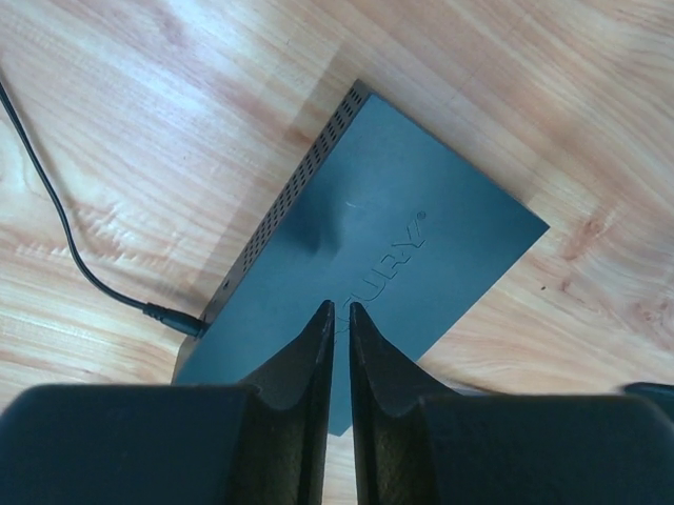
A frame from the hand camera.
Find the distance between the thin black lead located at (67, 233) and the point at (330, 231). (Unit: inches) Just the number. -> 4.1
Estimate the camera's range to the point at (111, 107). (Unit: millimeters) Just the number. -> 147
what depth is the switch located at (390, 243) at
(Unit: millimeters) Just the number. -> 166
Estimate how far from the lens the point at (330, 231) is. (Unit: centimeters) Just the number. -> 15.9
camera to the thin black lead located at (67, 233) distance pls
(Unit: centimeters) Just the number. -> 16.1
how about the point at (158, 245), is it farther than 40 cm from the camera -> Nope
